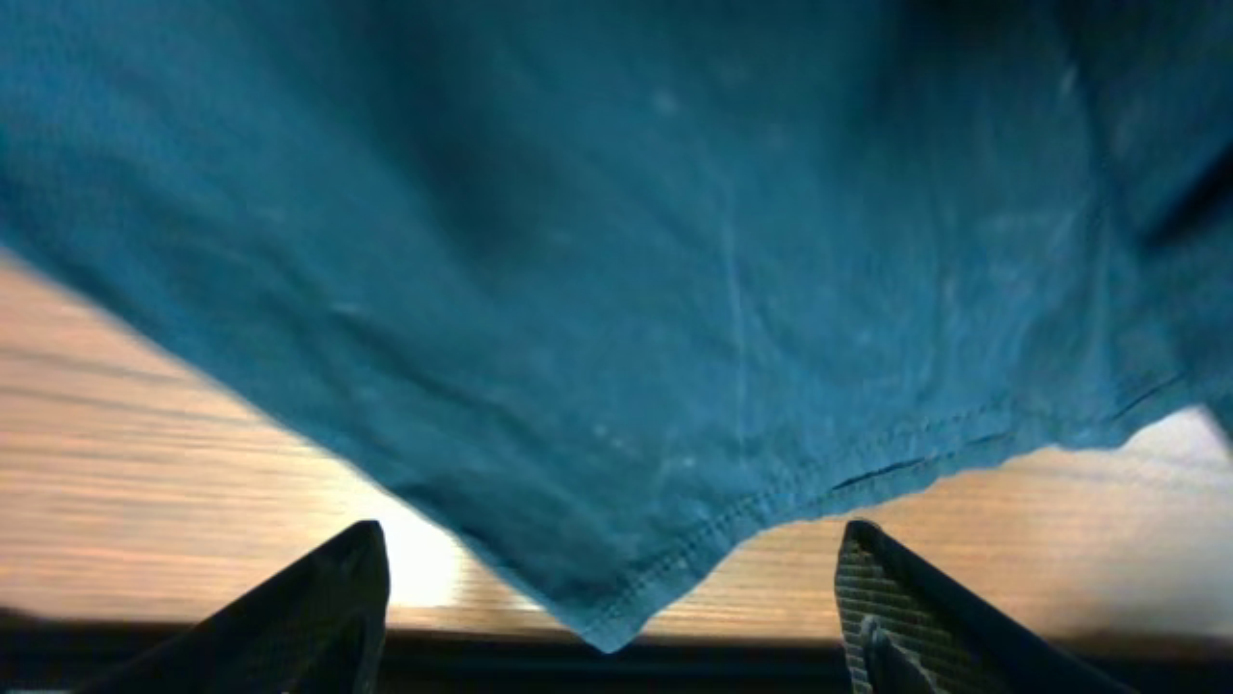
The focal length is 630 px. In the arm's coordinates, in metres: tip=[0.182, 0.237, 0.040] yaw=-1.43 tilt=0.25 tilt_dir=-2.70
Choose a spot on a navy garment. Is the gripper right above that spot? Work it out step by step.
Navy garment: pixel (675, 270)
Where the gripper would land: (592, 346)
Error right in the image ≈ 0.017 m
Error up in the image ≈ 0.019 m
Image right, in the arm's axes = (cos(yaw), sin(yaw)) = (cos(-1.43), sin(-1.43)) = (0.140, -0.990)
Image up, in the arm's axes = (-sin(yaw), cos(yaw)) = (0.990, 0.140)
Move = error right * image right + error up * image up = 0.017 * (0.140, -0.990) + 0.019 * (0.990, 0.140) = (0.021, -0.014) m
Goal = tip + move = (0.182, 0.237) + (0.021, -0.014) = (0.203, 0.223) m
Length of the move = sqrt(0.021^2 + (-0.014)^2) = 0.025 m
Lined up (within 0.02 m)? 0.025 >= 0.02, so no
